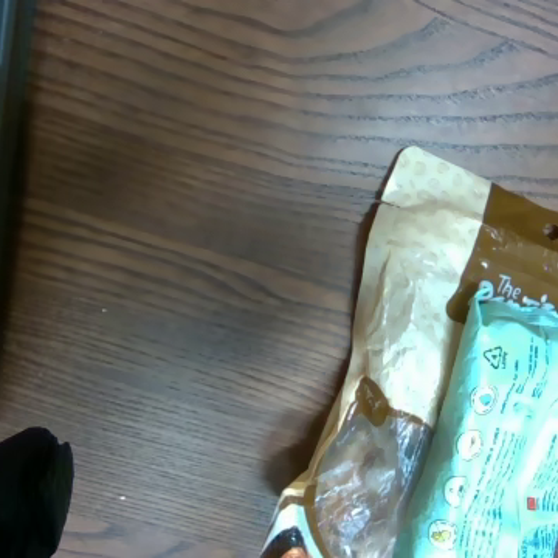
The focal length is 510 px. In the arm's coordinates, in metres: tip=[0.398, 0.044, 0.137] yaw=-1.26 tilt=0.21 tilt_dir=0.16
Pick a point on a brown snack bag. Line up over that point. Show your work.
Brown snack bag: at (467, 241)
Going straight down, the gripper lands at: (291, 276)
Offset right in the picture ≈ 0.075 m
Offset up in the picture ≈ 0.020 m
Picture right, in the arm's axes = (cos(yaw), sin(yaw)) = (cos(-1.26), sin(-1.26)) = (0.306, -0.952)
Picture up, in the arm's axes = (-sin(yaw), cos(yaw)) = (0.952, 0.306)
Move = offset right × picture right + offset up × picture up = 0.075 × (0.306, -0.952) + 0.020 × (0.952, 0.306) = (0.042, -0.065) m
New position = tip + move = (0.398, 0.044) + (0.042, -0.065) = (0.440, -0.021) m
Length of the move = √(0.042² + (-0.065)²) = 0.077 m
Lined up already (within 0.02 m)? 0.077 ≥ 0.02, so no
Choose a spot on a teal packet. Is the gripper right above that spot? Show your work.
Teal packet: at (537, 371)
Going straight down, the gripper lands at: (291, 276)
Offset right in the picture ≈ 0.100 m
Offset up in the picture ≈ -0.030 m
Picture right, in the arm's axes = (cos(yaw), sin(yaw)) = (cos(-1.26), sin(-1.26)) = (0.306, -0.952)
Picture up, in the arm's axes = (-sin(yaw), cos(yaw)) = (0.952, 0.306)
Move = offset right × picture right + offset up × picture up = 0.100 × (0.306, -0.952) + (-0.030) × (0.952, 0.306) = (0.002, -0.104) m
New position = tip + move = (0.398, 0.044) + (0.002, -0.104) = (0.400, -0.060) m
Length of the move = √(0.002² + (-0.104)²) = 0.104 m
Lined up (within 0.02 m)? 0.104 ≥ 0.02, so no
